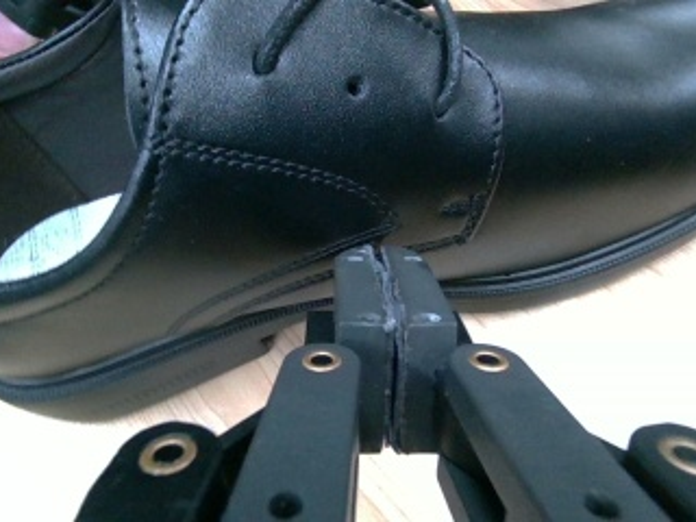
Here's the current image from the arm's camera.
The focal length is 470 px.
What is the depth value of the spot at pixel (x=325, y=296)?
About 0.124 meters.
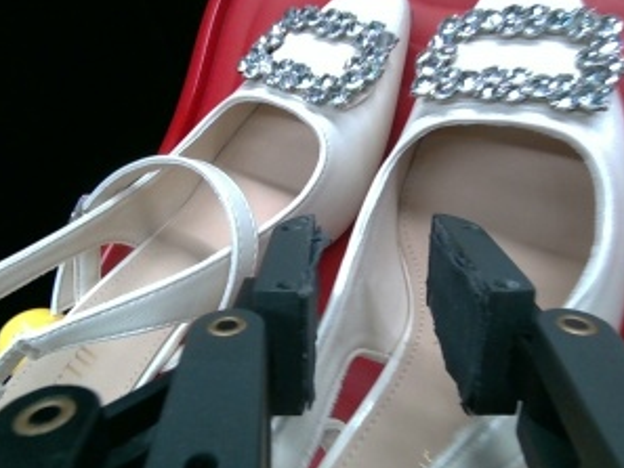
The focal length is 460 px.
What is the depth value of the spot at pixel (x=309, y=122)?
About 0.153 meters.
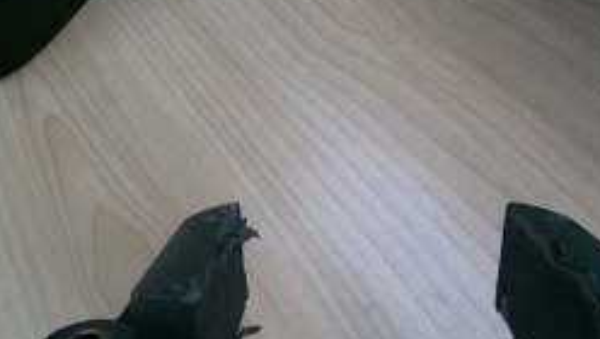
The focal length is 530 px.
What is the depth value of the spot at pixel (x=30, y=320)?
About 0.186 meters.
